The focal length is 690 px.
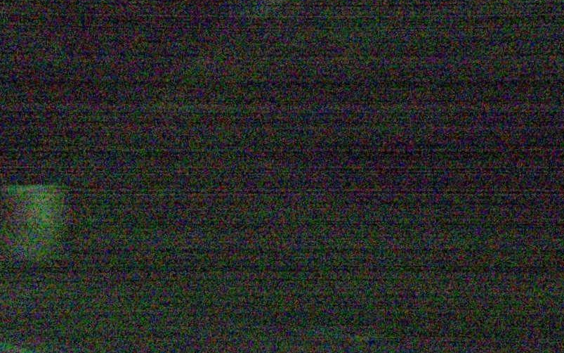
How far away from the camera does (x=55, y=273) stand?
1154cm

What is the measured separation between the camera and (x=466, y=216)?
325 inches

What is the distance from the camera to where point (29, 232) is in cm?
1277

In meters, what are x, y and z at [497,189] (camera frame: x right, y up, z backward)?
(2.68, -0.16, -8.43)

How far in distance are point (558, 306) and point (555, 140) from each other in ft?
5.24

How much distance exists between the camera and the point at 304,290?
26.3 ft

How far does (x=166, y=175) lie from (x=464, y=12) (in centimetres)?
925

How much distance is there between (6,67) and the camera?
57.6 feet

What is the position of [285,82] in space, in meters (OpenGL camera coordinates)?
(0.08, 1.61, -12.31)

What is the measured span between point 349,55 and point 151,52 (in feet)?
39.2

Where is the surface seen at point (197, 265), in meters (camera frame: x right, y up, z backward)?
(-1.16, -1.17, -9.54)

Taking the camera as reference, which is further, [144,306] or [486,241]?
[144,306]

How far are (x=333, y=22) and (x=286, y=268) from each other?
4339mm

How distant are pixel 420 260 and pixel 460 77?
2.03m

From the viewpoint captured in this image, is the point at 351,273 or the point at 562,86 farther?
the point at 351,273

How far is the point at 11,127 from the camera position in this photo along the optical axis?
67.5ft

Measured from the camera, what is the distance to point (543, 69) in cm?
636

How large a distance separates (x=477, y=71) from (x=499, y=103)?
0.43 m

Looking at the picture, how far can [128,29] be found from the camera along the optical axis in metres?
19.8

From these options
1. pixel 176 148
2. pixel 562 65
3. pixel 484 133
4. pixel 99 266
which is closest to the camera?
pixel 562 65

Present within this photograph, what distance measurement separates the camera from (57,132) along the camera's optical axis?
60.3 feet

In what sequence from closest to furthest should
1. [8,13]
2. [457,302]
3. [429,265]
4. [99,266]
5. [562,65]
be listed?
[562,65], [457,302], [429,265], [99,266], [8,13]

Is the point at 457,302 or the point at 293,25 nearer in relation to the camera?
the point at 457,302
